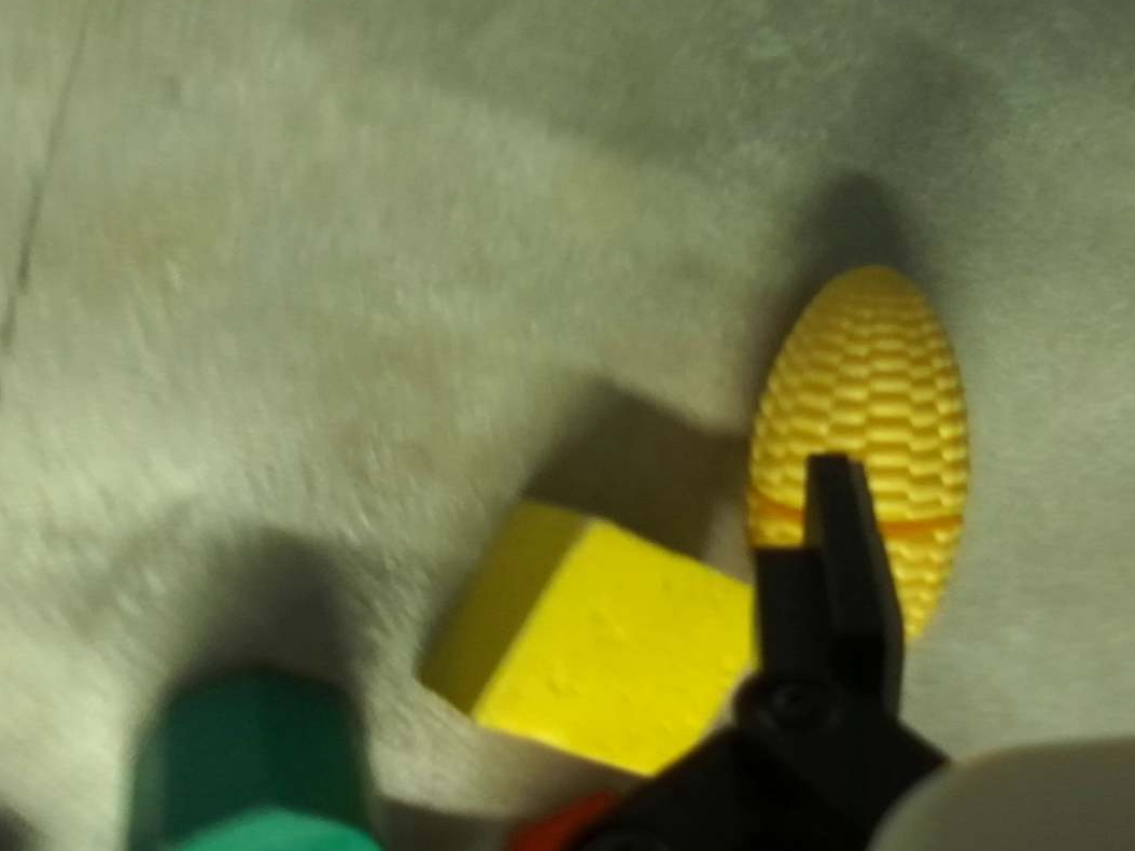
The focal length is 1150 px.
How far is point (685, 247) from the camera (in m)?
0.194
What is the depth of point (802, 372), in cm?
18.8
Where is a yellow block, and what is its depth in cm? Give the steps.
Pixel: (589, 657)
Edges: (552, 744), (640, 539)
Apparent size = √((640 - 552)² + (744 - 539)²) = 223 px
Actual size ≈ 3.7 cm
Distance from the camera = focal length × actual size / apparent size = 1150 × 3.7 / 223 = 19.1 cm
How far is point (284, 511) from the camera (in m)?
0.184
